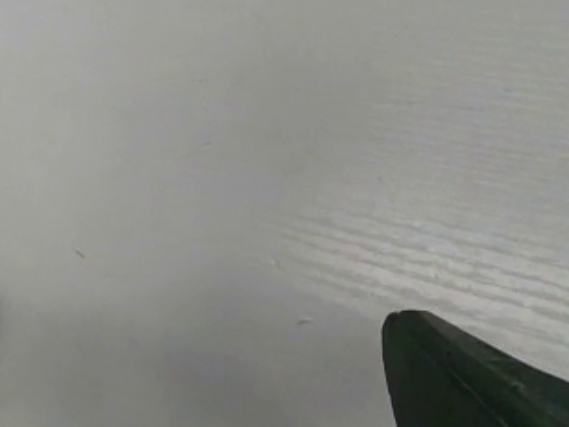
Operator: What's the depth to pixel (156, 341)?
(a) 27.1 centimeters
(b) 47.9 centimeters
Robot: a
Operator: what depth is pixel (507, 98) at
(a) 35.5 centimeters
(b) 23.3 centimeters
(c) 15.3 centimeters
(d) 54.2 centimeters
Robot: b
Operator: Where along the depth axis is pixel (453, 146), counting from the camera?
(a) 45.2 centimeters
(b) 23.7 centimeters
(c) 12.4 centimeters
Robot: b
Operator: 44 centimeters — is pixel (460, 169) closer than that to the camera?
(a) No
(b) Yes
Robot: b
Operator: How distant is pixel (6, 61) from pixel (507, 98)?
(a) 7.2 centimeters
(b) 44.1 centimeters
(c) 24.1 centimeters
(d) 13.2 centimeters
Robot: c
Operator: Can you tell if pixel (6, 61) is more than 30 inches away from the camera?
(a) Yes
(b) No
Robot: b
